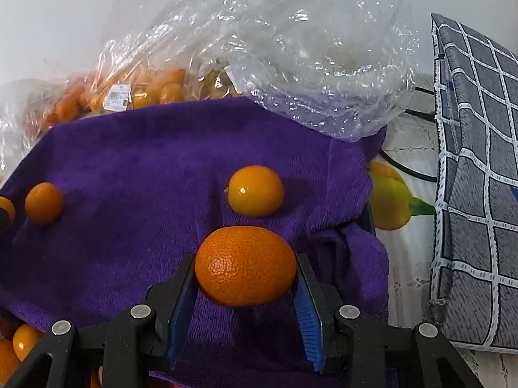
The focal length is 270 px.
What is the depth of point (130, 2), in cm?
29.5
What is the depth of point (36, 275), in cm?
16.2
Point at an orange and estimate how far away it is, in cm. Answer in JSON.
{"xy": [245, 266], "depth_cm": 9.6}
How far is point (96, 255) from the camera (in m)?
0.169
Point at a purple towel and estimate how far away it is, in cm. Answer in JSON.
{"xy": [143, 179], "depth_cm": 21.9}
